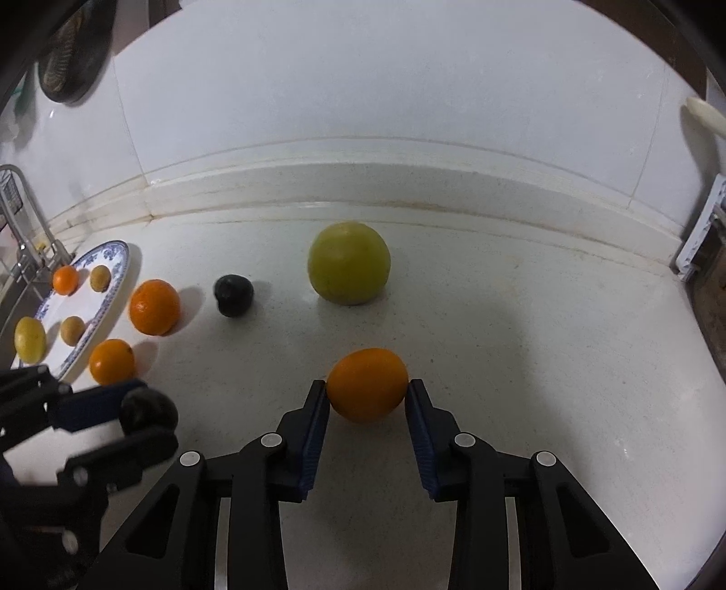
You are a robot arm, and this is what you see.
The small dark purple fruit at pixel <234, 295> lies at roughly 15.5 cm from the camera.
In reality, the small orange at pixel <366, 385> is 3.4 cm wide.
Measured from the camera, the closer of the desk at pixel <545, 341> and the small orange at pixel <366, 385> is the small orange.
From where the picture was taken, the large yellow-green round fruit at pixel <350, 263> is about 14.6 cm away.
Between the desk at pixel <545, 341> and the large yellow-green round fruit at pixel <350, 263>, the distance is 12.8 cm.
